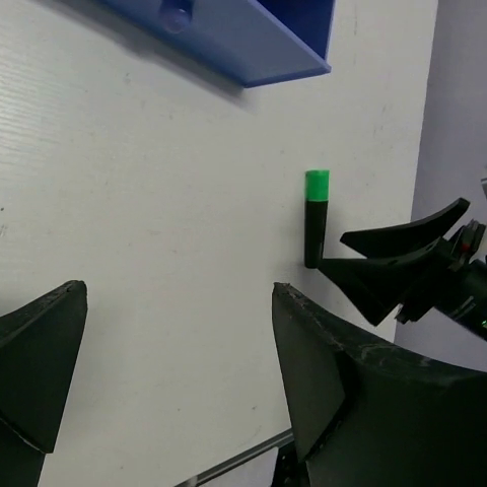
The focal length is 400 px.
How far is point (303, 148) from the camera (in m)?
0.408
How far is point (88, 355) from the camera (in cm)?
25.8
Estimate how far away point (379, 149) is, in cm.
54.1
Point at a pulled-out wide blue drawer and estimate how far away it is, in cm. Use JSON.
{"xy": [265, 41], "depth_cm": 25.2}
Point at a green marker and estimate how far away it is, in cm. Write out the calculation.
Pixel: (317, 180)
Endpoints: (314, 268), (317, 171)
Span in pixels = √((317 − 314)² + (268 − 171)²) = 97 px
Physical span ≈ 10.4 cm
Depth = focal length × physical span / span in pixels = 400 × 10.4 / 97 = 42.9 cm
